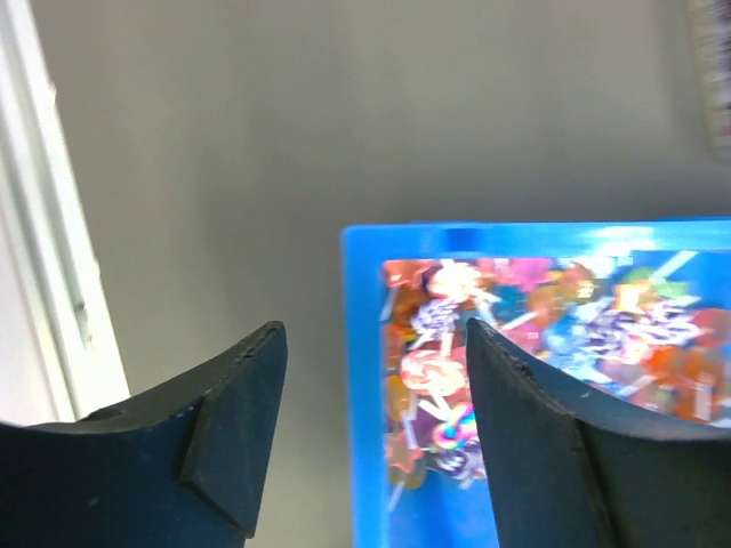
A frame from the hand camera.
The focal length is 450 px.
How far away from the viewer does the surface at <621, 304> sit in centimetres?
approx. 23.9 cm

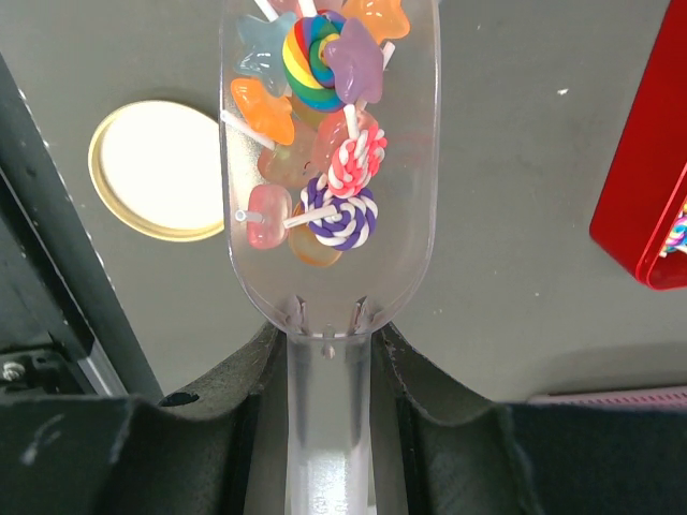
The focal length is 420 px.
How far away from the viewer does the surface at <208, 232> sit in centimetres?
approx. 26.7 cm

